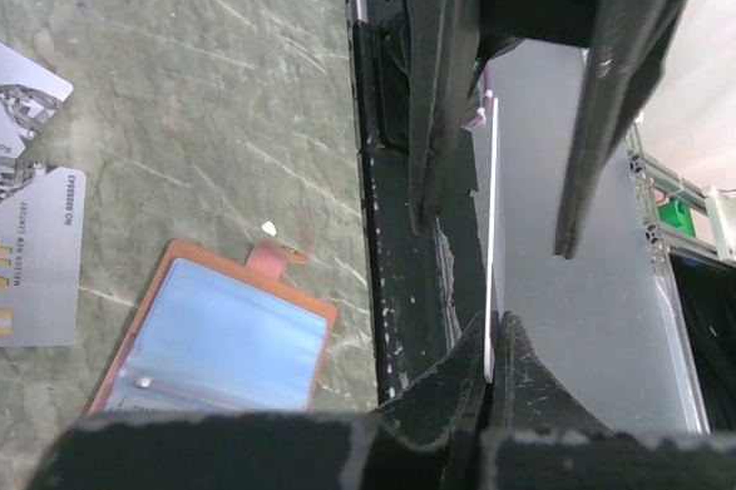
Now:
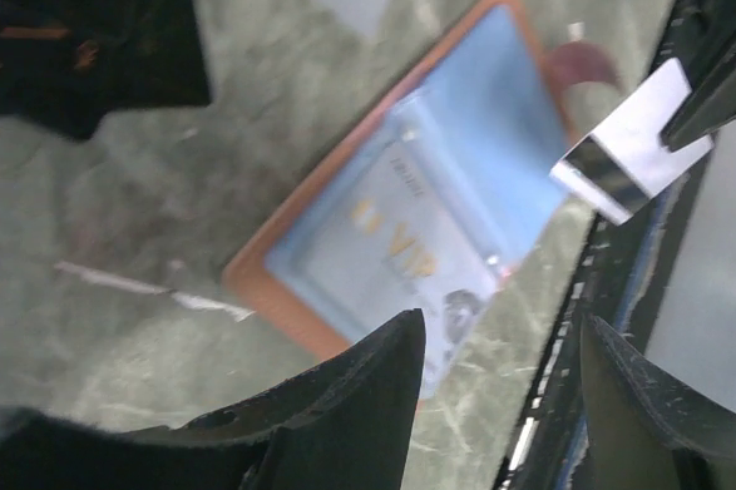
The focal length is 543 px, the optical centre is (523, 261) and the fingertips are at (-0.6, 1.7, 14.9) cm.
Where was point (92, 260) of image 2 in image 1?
out of view
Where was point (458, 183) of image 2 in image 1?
[210, 389]
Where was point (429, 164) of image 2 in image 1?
[171, 392]
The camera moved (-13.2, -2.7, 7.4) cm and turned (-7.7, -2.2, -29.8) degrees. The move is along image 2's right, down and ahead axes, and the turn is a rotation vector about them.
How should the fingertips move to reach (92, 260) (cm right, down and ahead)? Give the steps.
Match in image 1: out of view, so can't triangulate
Depth ≈ 13.5 cm
Right of the camera ≈ -10.9 cm
Down from the camera ≈ 0.0 cm
Offset = (right, down, depth) - fingertips = (-10.9, 0.0, 13.5) - (-0.6, 1.7, 14.9) = (-10.3, -1.7, -1.4) cm
Between the fingers? no
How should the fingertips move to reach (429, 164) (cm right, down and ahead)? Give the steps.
Match in image 1: (171, 392)
Lens distortion: small
With the camera's turn undone = (171, 392) rotated by (7.7, 2.2, 29.8) degrees = (200, 137)
Parallax in x = 200 - 429 = -229 px
Pixels from centre = 200 - 523 = -323 px
Depth = (focal length · move right - pixels from centre · move ahead) / parallax = (543 · (-13.2) - (-323) · 7.4) / (-229) = (-7167.6 - (-2390.2)) / (-229) = -4777.4 / (-229) = 20.9 cm
Right of the camera = (x - centre x) · depth / focal length = (429 - 523) · 20.9 / 543 = -3.6 cm
Down from the camera = (y - centre y) · depth / focal length = (164 - 261) · 20.9 / 543 = -3.7 cm
Offset = (right, down, depth) - fingertips = (-3.6, -3.7, 20.9) - (-0.6, 1.7, 14.9) = (-3.0, -5.4, 6.0) cm
Between the fingers? no
